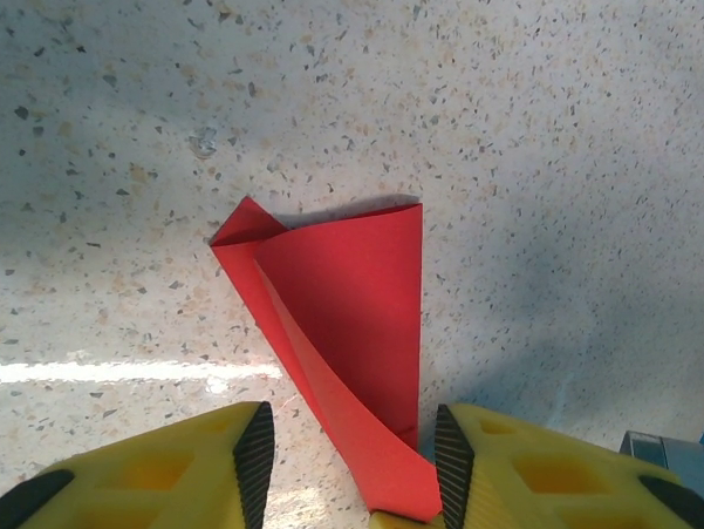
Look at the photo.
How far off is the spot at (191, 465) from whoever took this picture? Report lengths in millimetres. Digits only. 68
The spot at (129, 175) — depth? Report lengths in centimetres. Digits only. 11.4
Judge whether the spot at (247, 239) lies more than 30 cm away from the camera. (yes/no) No.
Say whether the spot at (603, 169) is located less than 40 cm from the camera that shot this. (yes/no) Yes.
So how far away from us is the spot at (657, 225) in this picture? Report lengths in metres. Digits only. 0.294
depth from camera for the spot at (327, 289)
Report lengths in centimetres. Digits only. 15.7
